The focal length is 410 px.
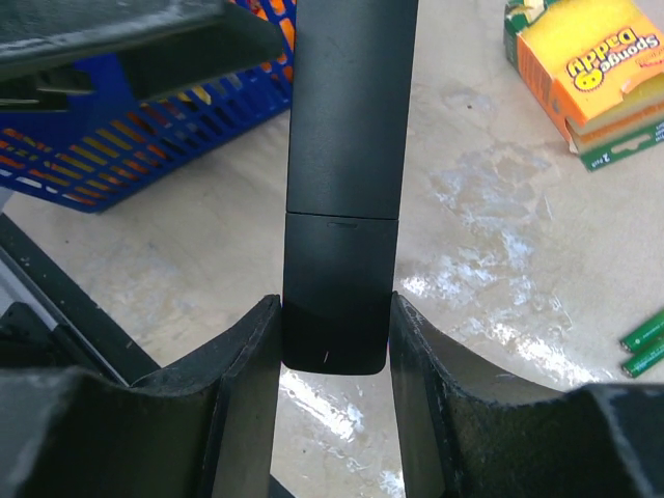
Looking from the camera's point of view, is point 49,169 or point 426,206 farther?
point 49,169

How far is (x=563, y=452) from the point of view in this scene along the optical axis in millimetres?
40

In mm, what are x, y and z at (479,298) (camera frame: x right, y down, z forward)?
(101, 31, 295)

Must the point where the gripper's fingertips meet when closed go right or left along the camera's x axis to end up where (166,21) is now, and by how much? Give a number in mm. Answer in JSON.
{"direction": "left", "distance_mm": 40}

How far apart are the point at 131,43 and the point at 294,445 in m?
0.283

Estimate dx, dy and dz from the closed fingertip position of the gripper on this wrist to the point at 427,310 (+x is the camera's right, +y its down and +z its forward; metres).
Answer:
(0.067, 0.023, 0.154)

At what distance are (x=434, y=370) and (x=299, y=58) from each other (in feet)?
0.323

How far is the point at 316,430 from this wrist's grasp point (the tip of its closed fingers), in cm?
19.0

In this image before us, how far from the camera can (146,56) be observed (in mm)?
184

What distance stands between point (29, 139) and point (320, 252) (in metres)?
0.340

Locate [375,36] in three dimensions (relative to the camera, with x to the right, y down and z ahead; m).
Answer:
(0.010, -0.066, 0.122)

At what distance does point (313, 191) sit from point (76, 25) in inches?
2.86

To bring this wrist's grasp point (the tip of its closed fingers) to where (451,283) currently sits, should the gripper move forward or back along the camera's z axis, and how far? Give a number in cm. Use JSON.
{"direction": "forward", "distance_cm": 15.5}

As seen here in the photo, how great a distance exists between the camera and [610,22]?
27.9 cm

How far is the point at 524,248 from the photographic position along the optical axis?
0.295m

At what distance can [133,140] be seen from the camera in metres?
0.375

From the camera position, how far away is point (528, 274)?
0.289m

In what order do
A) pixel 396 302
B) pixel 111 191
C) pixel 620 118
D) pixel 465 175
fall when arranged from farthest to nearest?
pixel 111 191 → pixel 465 175 → pixel 620 118 → pixel 396 302

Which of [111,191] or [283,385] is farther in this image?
[111,191]

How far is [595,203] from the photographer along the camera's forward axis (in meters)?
0.289

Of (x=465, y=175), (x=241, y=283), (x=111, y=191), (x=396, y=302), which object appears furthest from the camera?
(x=111, y=191)

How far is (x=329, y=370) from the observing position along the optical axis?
143mm

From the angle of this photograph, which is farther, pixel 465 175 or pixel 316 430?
pixel 465 175

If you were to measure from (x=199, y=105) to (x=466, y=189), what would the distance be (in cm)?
24.5

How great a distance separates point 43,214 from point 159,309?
0.782ft

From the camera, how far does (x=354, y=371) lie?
0.143 m

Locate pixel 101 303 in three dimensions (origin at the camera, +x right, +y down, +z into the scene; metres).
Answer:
(-0.244, 0.049, 0.414)
